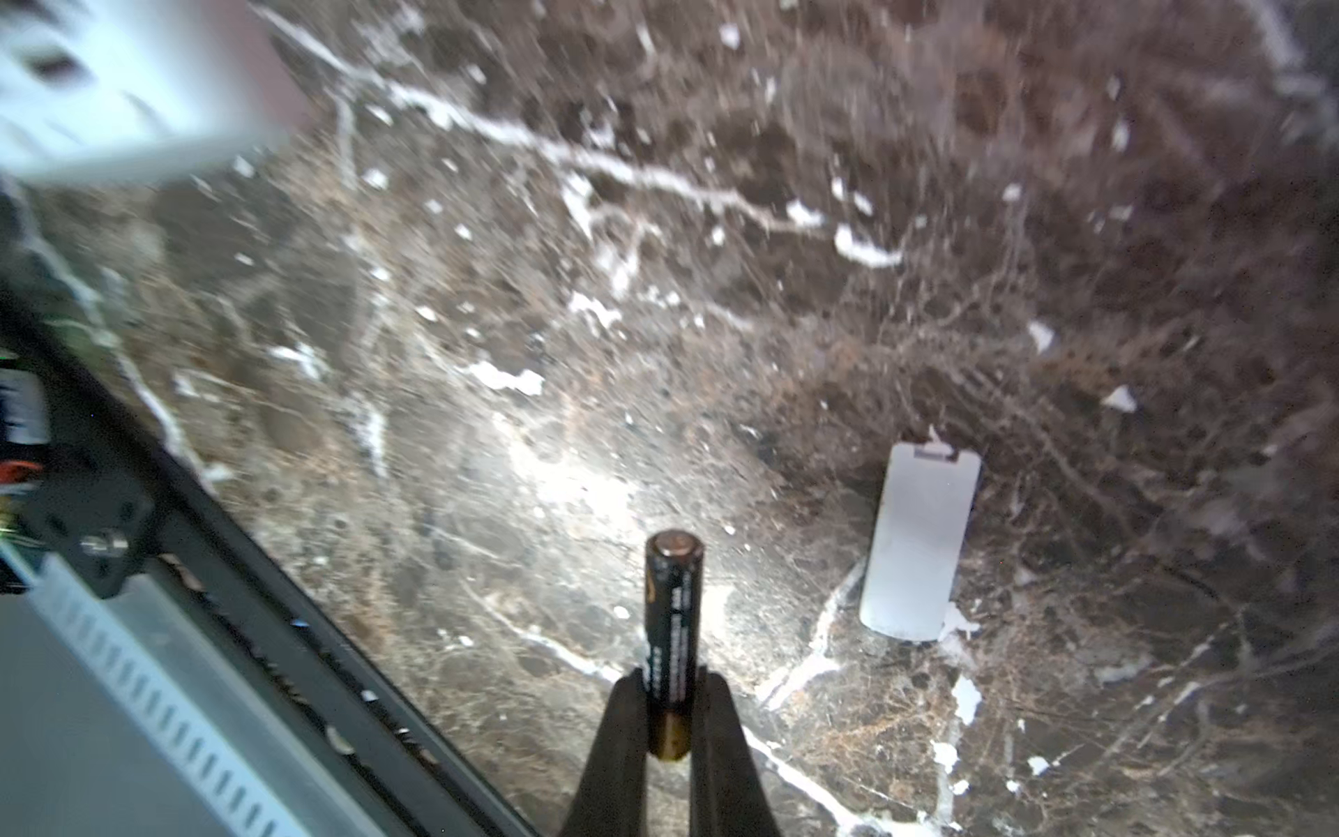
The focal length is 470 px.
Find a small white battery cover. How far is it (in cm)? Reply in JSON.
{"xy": [932, 472], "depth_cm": 14.3}
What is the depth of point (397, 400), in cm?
19.7
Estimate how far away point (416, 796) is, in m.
0.212
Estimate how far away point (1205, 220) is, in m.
0.132
